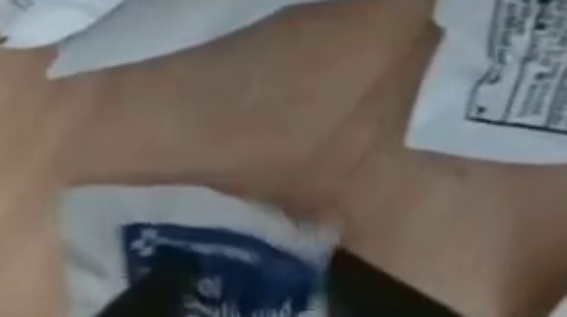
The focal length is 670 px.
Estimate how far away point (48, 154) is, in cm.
10.0
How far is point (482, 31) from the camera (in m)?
0.088
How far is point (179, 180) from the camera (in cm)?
10.1
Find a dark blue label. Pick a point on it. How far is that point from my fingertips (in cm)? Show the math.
Where the fingertips would meet: pixel (250, 276), depth ≈ 11.0 cm
Dark blue label: pixel (258, 283), depth ≈ 10.1 cm
Ahead = object depth - fingertip depth = 10.1 - 11.0 = -0.9 cm
Right of the fingertips ≈ 0.0 cm
Down from the fingertips ≈ 0.0 cm
Total distance = √(ahead² + right² + down²) = √((-0.9)² + 0.0² + 0.0²) = 0.9 cm
